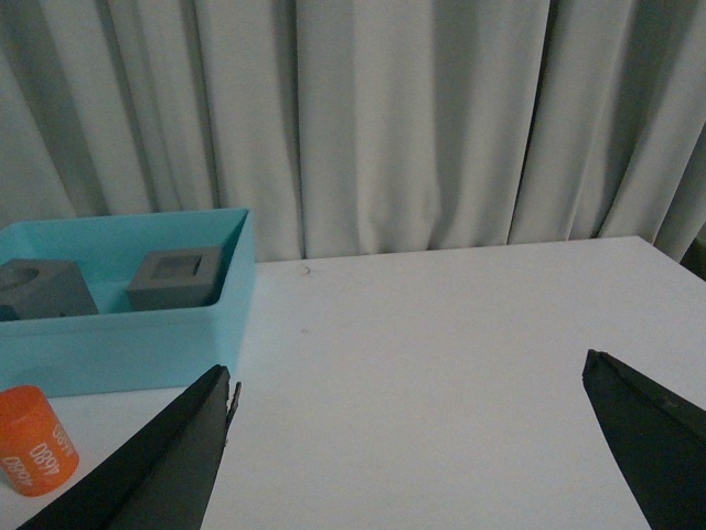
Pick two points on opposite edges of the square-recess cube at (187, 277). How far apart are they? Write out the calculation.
Real size: about 9.3 cm
Opposite edges: (132, 282), (218, 275)
Size in pixels = sqrt((218 - 132)^2 + (282 - 275)^2) = 86 px
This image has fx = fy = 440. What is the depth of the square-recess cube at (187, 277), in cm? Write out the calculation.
Depth = focal length * real size / size in pixels = 440 * 9.3 / 86 = 47.6 cm
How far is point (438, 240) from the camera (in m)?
0.711
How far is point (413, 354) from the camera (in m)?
0.500
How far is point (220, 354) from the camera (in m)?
0.440
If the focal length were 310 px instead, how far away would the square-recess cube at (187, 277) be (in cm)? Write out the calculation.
Depth = focal length * real size / size in pixels = 310 * 9.3 / 86 = 33.5 cm
